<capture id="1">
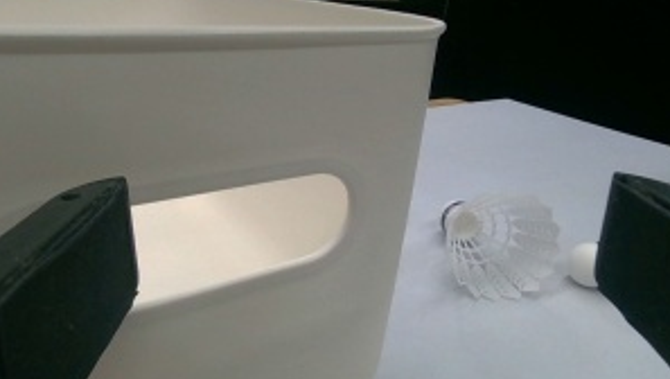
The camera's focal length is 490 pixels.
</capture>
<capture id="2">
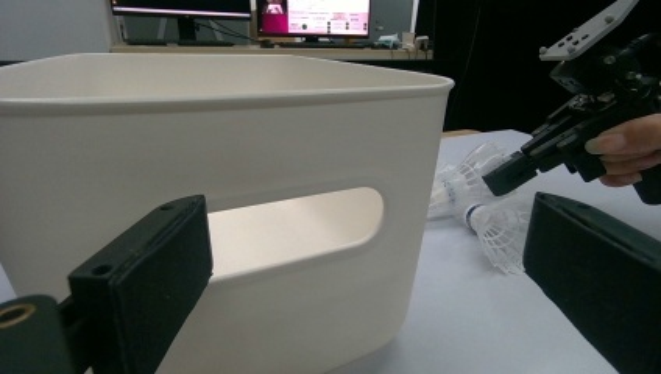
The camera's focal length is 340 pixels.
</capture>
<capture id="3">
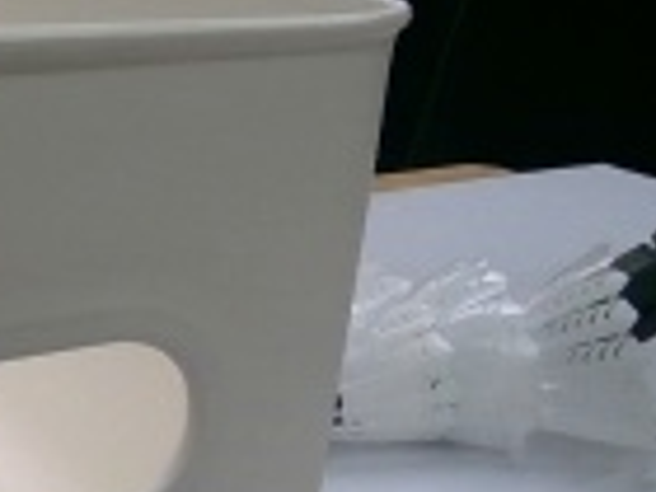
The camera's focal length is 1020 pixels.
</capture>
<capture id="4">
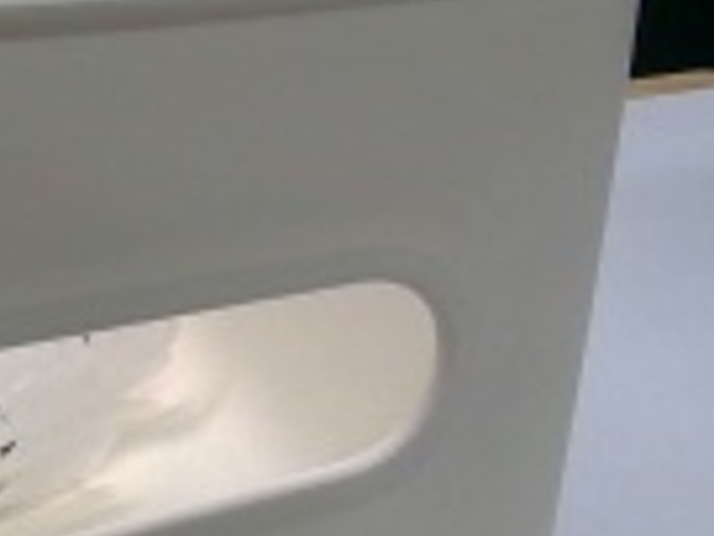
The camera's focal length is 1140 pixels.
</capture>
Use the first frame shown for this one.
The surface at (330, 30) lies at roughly 4.6 inches from the camera.
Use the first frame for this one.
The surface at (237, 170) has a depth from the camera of 4.5 inches.
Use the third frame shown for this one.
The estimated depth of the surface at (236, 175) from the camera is 5.1 inches.
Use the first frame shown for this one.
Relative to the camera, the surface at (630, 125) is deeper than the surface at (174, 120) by 41.0 inches.
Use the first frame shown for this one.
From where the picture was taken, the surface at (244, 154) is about 4.5 inches away.
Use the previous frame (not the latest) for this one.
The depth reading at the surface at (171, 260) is 5.0 inches.
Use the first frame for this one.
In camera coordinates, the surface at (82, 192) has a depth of 3.3 inches.
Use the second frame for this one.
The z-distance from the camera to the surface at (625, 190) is 16.3 inches.
